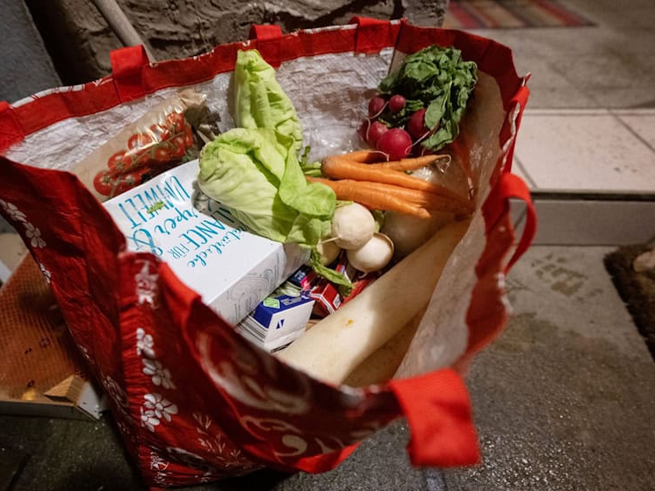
Q: Calculate the distance from the daikon radish @ (374,313) to the spot at (372,336). Round it.
A: ~2 cm
Q: Less than 30 cm between the lens and the orange carrot @ (383,177)? (yes/no)
A: No
Q: How far does the camera sit from the spot at (59,364)? Round it.
A: ~56 cm
Q: is the camera less than 100 cm away from the leafy greens @ (268,166)
(yes/no)
A: Yes
Q: If I'm looking through this camera, how far away is the daikon radish @ (374,313)? Round it.
A: ~44 cm
